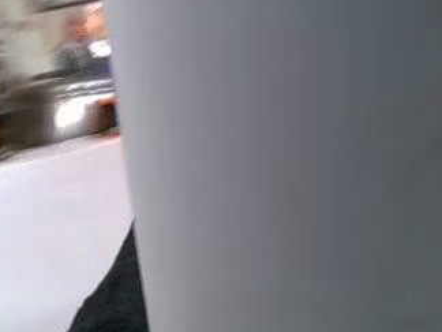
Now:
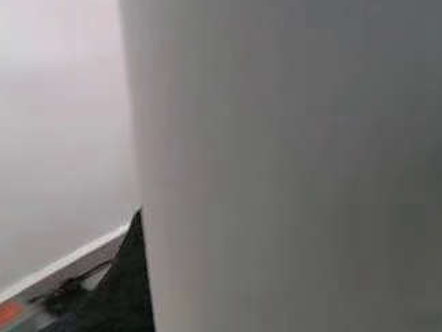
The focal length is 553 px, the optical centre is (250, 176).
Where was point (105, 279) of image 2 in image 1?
on the gripper
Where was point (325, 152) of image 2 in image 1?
out of view
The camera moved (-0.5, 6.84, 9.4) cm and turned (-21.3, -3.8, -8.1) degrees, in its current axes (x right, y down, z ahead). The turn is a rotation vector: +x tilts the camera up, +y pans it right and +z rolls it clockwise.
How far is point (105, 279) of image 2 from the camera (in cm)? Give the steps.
Match in image 1: it moves with the camera, so can't triangulate
Estimated depth: about 8.1 cm
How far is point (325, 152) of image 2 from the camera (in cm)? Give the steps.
Match in image 1: out of view, so can't triangulate
Estimated depth: about 5.1 cm
